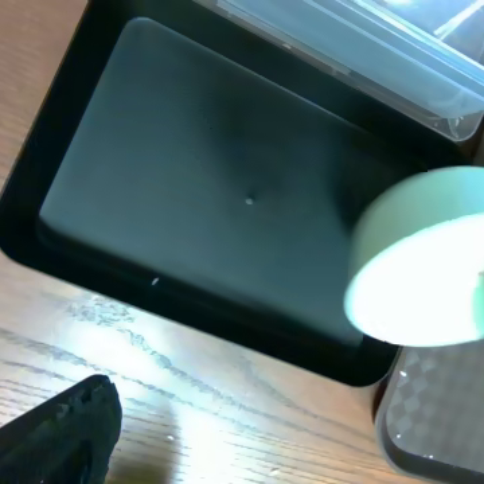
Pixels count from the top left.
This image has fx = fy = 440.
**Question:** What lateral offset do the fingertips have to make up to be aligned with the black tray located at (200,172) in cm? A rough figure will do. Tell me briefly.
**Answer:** Close to 7 centimetres left.

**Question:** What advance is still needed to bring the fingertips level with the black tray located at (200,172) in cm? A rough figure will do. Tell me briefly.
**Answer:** Something like 23 centimetres.

